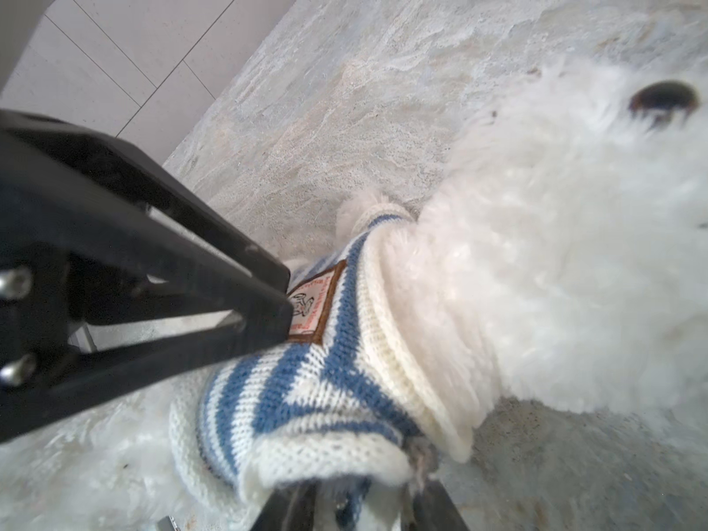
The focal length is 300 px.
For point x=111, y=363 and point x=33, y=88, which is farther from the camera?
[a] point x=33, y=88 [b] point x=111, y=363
a
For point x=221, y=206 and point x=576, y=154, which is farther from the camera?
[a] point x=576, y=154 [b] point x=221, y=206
b
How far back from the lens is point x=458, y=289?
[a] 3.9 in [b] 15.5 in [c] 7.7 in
a
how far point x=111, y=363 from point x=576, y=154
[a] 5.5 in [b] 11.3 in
a
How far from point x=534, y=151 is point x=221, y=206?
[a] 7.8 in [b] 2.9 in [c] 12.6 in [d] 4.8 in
c
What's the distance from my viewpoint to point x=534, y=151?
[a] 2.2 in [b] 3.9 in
b
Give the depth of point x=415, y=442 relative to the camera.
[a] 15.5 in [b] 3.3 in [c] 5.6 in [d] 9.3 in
b
